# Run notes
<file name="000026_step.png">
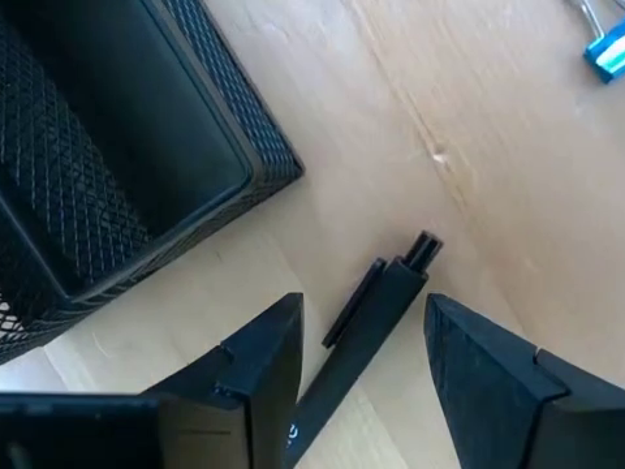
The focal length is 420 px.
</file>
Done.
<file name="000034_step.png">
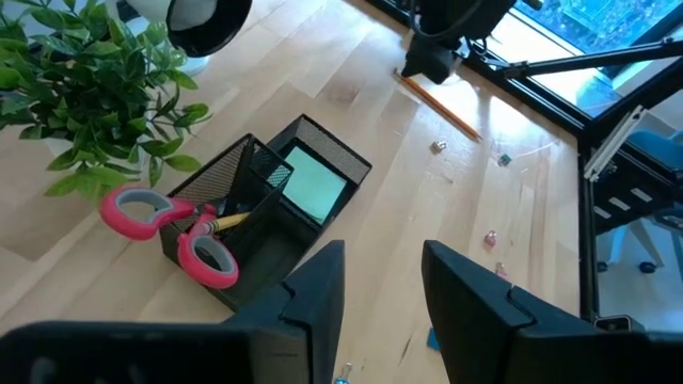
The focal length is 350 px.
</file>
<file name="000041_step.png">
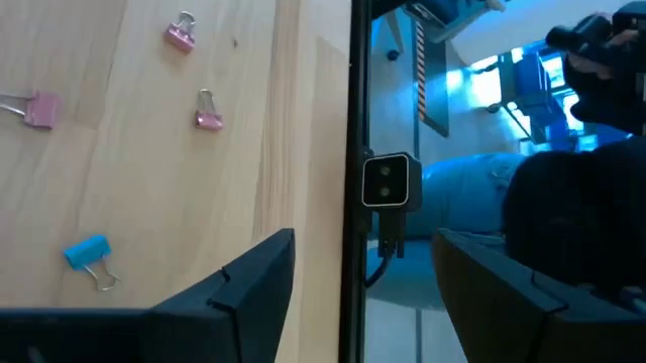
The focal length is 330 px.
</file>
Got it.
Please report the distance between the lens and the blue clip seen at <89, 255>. 15.0 cm
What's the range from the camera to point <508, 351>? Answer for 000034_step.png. 5.5 cm
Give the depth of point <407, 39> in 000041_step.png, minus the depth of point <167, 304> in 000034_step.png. 166.9 cm
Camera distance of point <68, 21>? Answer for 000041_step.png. 15.6 cm
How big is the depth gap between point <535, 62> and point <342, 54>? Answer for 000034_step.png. 9.7 cm
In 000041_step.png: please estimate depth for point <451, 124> 230.5 cm
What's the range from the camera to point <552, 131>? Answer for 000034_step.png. 70.7 cm
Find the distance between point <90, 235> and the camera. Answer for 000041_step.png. 15.3 cm
